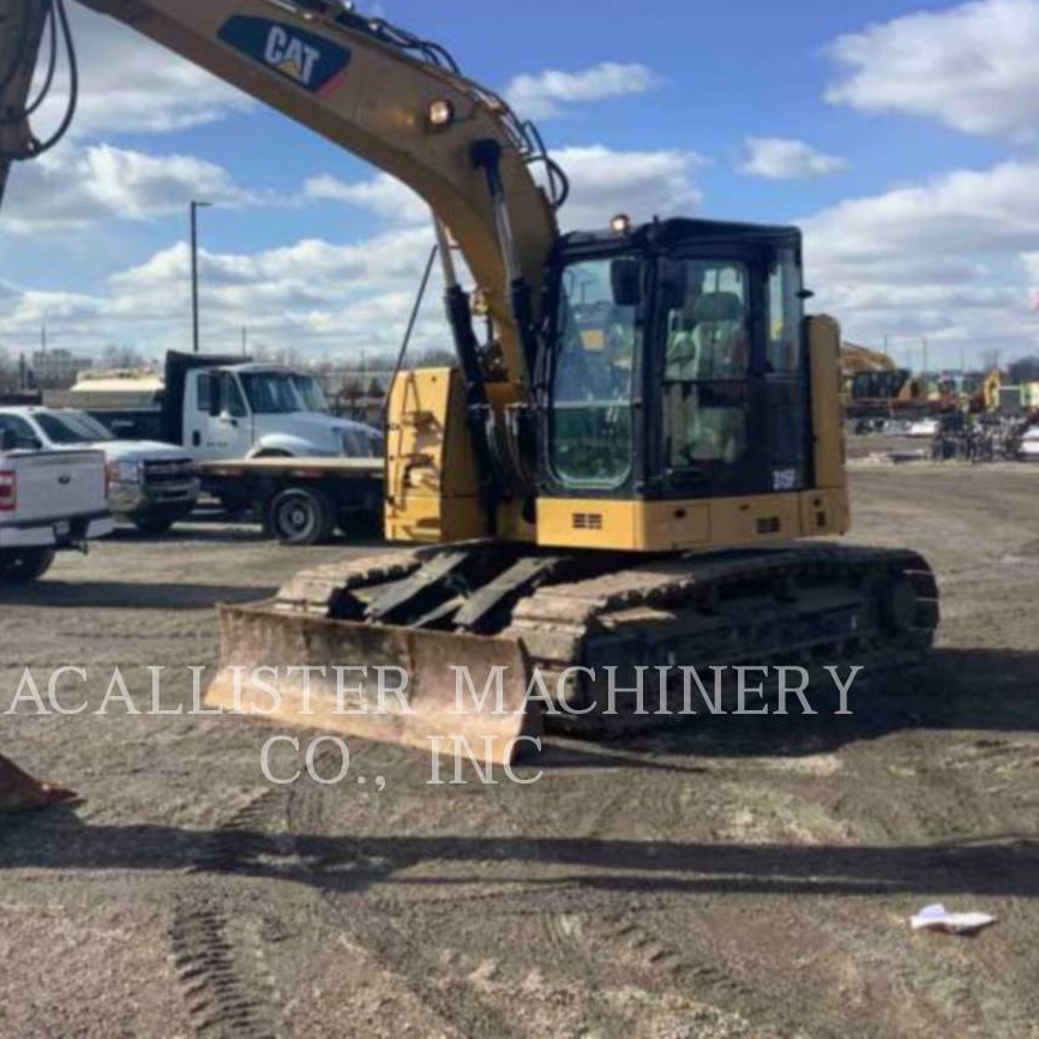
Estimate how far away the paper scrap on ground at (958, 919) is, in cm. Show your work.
Opposite edges: (911, 915), (994, 923)
True size ≈ 30.4 cm
Size in pixels = sqrt((994 - 911)^2 + (923 - 915)^2) = 83 px
Focal length ≈ 1500 px
Distance = focal length * true size / size in pixels = 1500 * 30.4 / 83 = 549.4 cm
